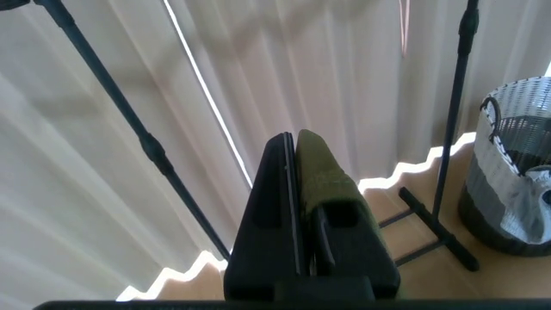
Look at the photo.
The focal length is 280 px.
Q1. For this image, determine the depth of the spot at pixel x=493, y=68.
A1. 1095 millimetres

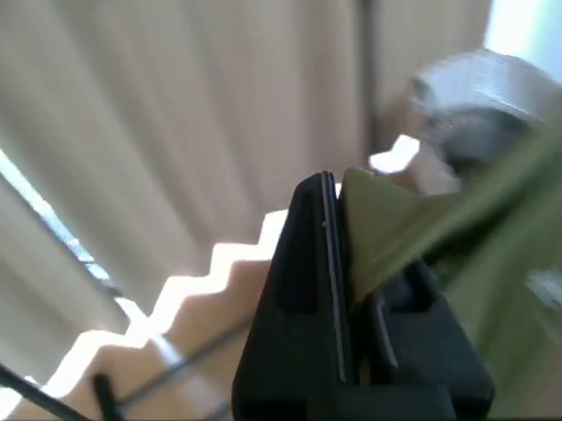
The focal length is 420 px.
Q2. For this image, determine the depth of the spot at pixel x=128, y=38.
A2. 726 millimetres

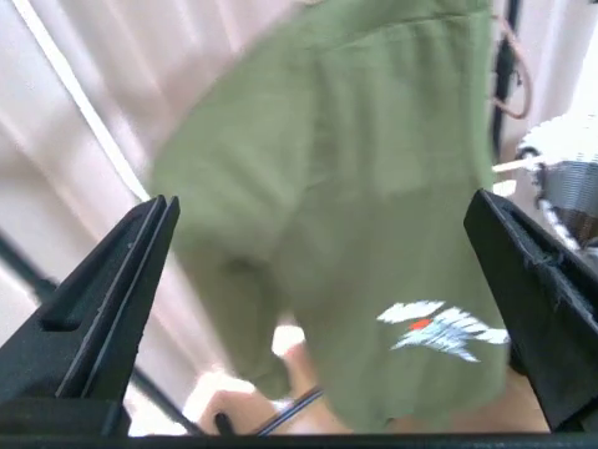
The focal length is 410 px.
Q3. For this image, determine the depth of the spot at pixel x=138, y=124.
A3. 646 millimetres

